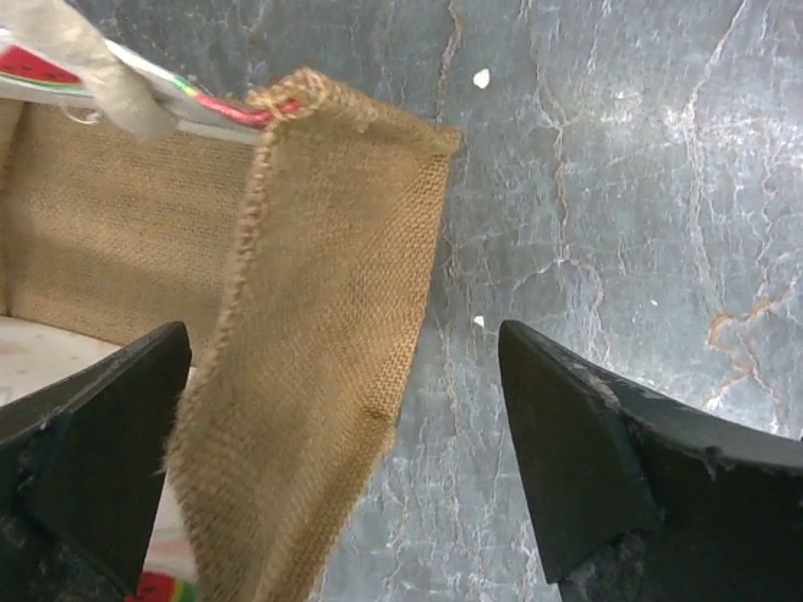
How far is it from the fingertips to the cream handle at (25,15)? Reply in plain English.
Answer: The cream handle at (25,15) sits 3.8 in from the gripper's fingertips.
